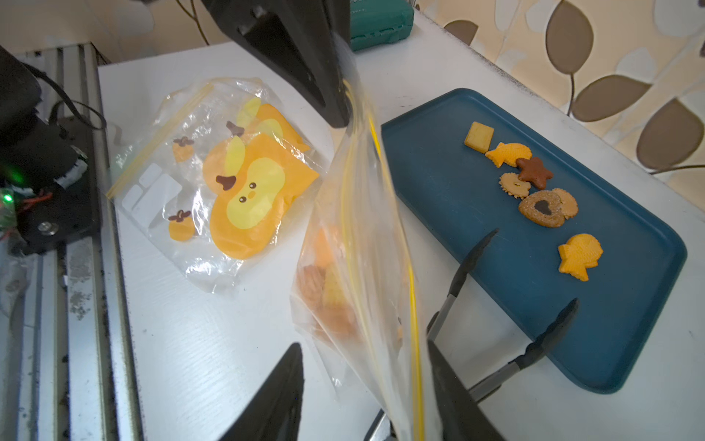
Looking at point column 419, row 154 and point column 102, row 307, the one further back is point column 419, row 154.
Looking at point column 471, row 194 and point column 238, row 335, the one further back is point column 471, row 194.
Point column 101, row 155 is at a depth of 335mm.
